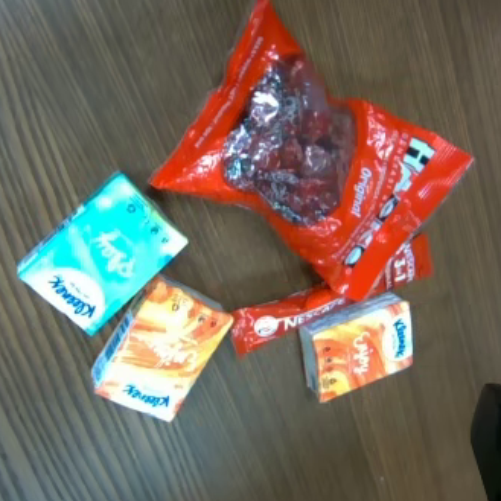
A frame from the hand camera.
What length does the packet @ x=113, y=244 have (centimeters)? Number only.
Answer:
7.1
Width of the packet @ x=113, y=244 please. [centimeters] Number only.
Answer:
5.1
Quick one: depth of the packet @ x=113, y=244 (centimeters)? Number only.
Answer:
25.3
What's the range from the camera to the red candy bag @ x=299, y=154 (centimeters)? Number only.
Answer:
26.7
